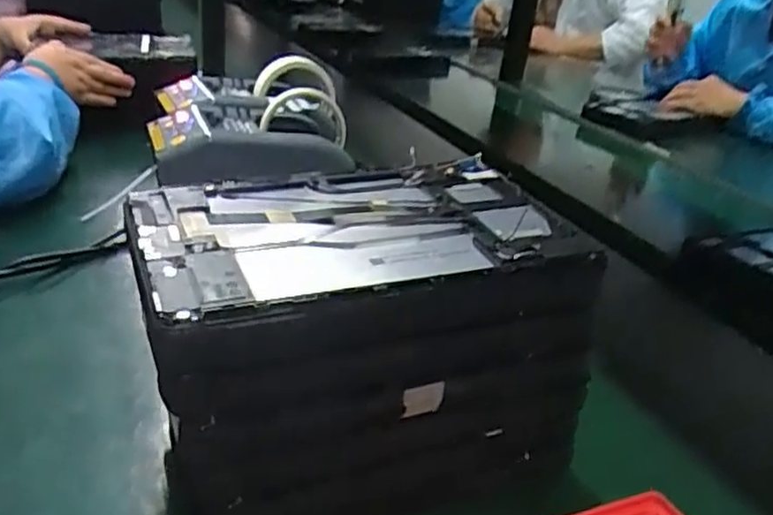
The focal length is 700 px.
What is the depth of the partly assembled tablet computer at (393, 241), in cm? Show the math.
Edge pixels: (147, 284), (592, 244)
Actual size ≈ 25.9 cm
Apparent size = √((592 − 147)² + (284 − 244)²) = 447 px
Depth = focal length × actual size / apparent size = 700 × 25.9 / 447 = 40.6 cm
